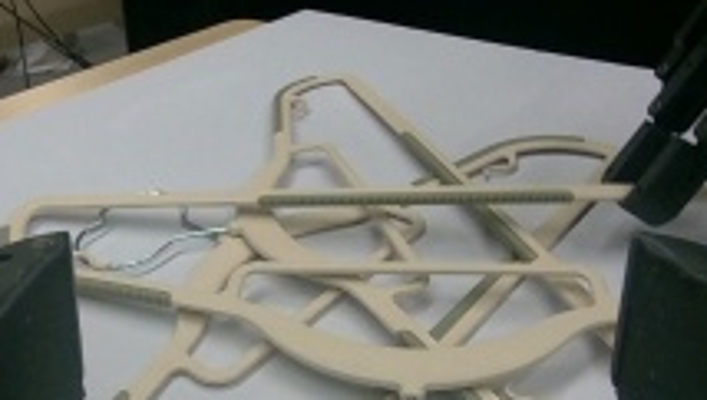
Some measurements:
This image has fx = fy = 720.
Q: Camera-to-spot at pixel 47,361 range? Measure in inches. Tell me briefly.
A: Close to 3.3 inches.
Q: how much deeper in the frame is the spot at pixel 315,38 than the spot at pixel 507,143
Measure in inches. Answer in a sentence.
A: My estimate is 8.2 inches.
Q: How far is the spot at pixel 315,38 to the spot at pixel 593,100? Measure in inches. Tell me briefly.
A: Roughly 9.9 inches.
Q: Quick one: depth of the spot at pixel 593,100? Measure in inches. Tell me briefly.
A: 20.6 inches from the camera.
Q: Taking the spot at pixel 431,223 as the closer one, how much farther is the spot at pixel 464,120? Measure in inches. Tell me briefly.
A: Just about 4.6 inches.
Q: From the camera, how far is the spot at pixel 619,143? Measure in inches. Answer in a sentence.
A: I'd say 18.2 inches.
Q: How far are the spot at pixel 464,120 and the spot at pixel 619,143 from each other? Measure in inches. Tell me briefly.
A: roughly 3.8 inches
